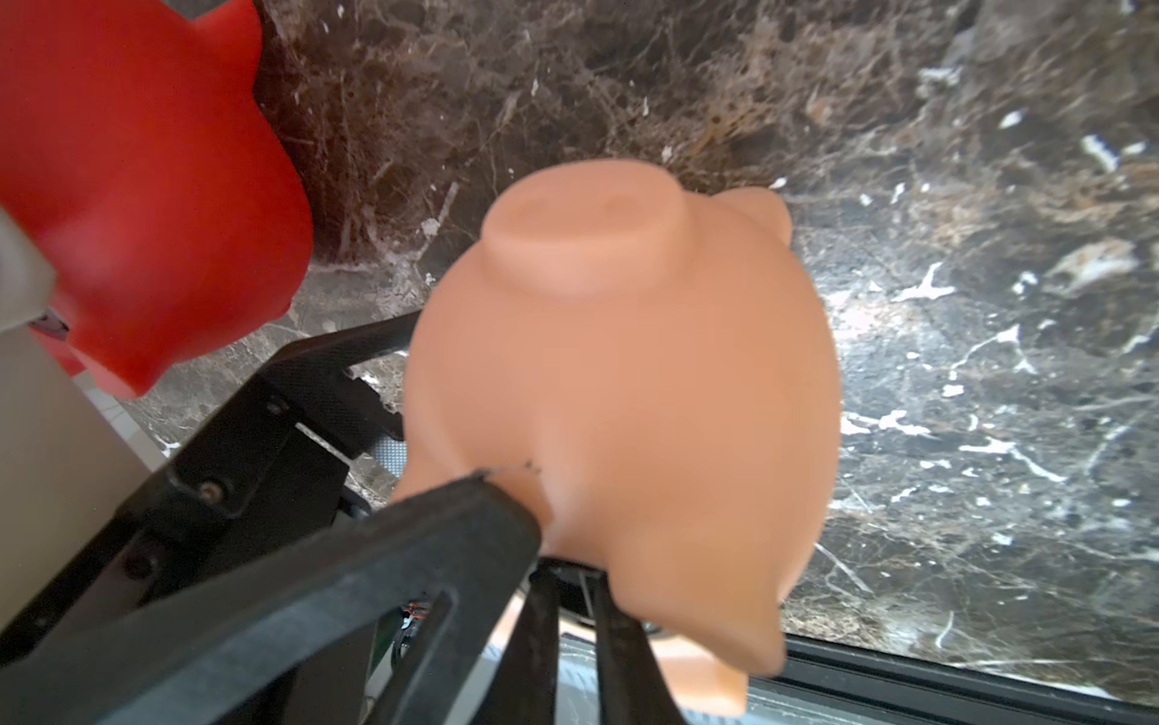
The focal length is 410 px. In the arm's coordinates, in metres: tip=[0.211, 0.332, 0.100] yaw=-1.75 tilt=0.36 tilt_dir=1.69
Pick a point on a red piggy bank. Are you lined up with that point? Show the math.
Red piggy bank: pixel (151, 187)
Where the gripper would land: (656, 371)
Gap right in the picture ~ -0.135 m
Gap up in the picture ~ 0.071 m
Picture right, in the arm's axes = (cos(yaw), sin(yaw)) = (cos(-1.75), sin(-1.75)) = (-0.178, -0.984)
Picture up, in the arm's axes = (-sin(yaw), cos(yaw)) = (0.984, -0.178)
Move = gap right * picture right + gap up * picture up = -0.135 * (-0.178, -0.984) + 0.071 * (0.984, -0.178) = (0.094, 0.120) m
Goal = tip + move = (0.211, 0.332) + (0.094, 0.120) = (0.305, 0.452) m
Length of the move = sqrt(0.094**2 + 0.120**2) = 0.152 m
Lined up (within 0.02 m)? 0.152 >= 0.02, so no
